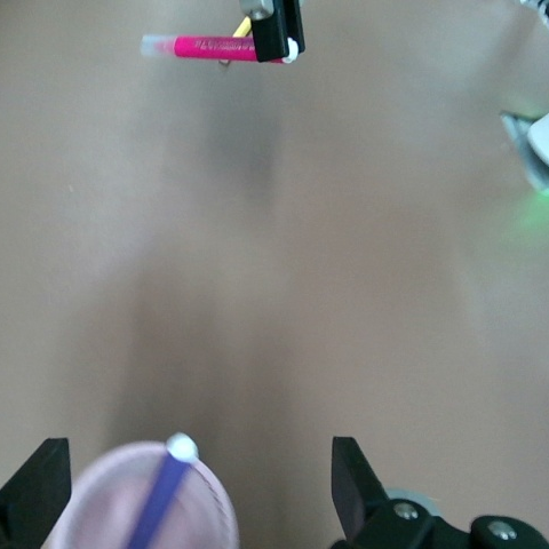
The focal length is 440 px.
[request] Need to align with the purple pen at (162, 502): what's my horizontal and vertical correction? [mm] No need to be exact. Count right and up as positive.
[reply] (-28, -73)
[request] Looking at this frame, how far are the fingertips from the magenta pen at (209, 48)? [mm] No need to be exact.
[reply] 357
[request] How distant is the holder at (205, 515) from the gripper fingertips? [mm] No need to be exact.
[reply] 120
